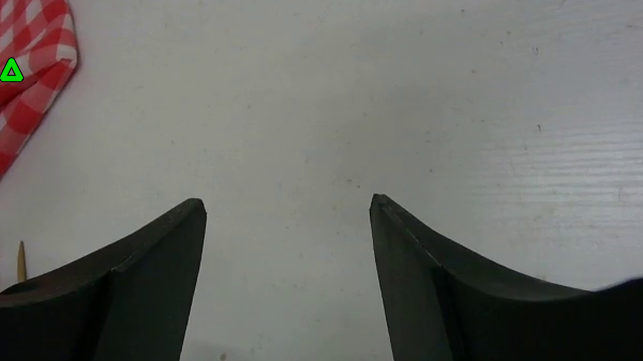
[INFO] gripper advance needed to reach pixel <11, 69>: 28.2 cm
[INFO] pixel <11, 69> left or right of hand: left
